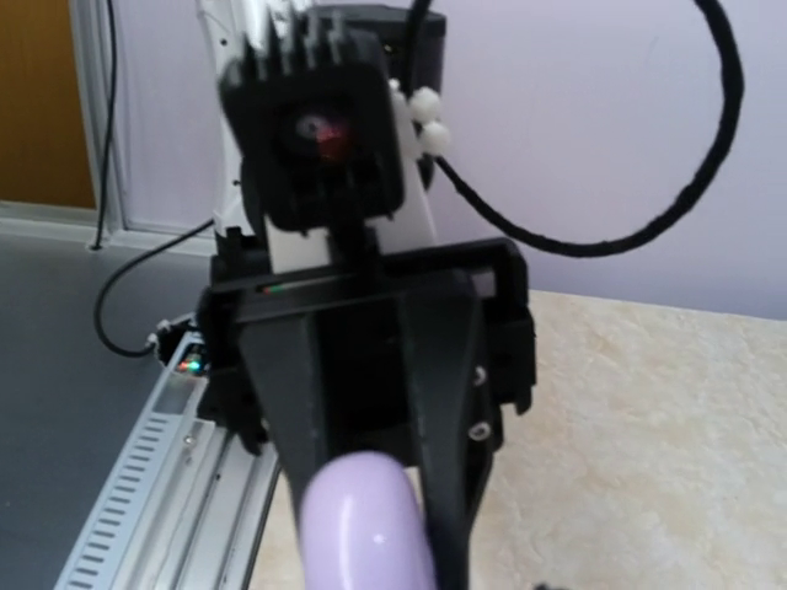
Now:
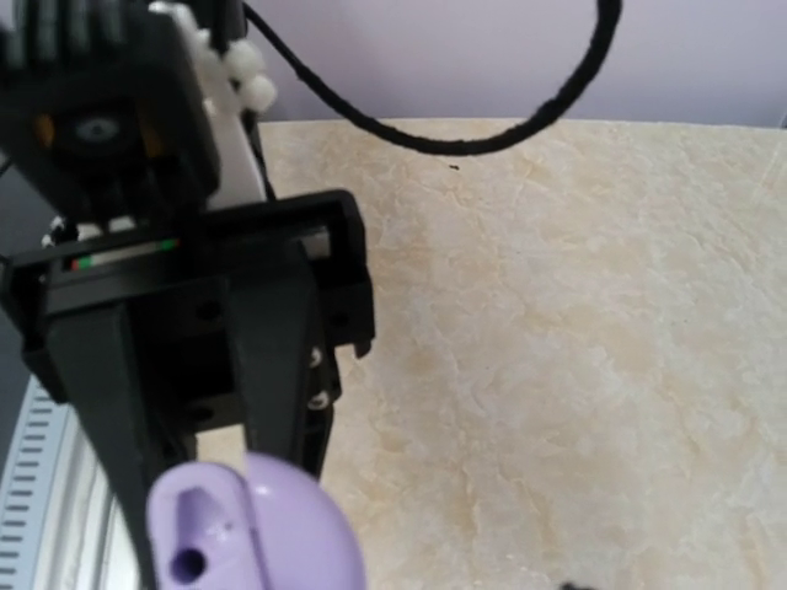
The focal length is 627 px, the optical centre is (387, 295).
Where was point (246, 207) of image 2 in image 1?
moved
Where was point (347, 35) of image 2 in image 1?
[448, 202]
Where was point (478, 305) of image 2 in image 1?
[544, 461]
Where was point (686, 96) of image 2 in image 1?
[751, 291]
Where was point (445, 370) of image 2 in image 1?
[508, 516]
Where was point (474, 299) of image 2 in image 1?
[540, 455]
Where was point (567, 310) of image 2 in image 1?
[626, 476]
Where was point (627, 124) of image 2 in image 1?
[694, 312]
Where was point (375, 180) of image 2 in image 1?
hidden
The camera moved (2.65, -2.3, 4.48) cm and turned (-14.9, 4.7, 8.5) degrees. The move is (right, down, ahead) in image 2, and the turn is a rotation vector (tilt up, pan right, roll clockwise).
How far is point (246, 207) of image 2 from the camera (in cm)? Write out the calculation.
Match in image 1: it moved, so can't triangulate
Estimated depth: about 16.5 cm
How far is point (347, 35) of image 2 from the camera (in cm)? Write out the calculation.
Match in image 1: (448, 202)
Lens distortion: too large to triangulate
Estimated depth: about 64.3 cm
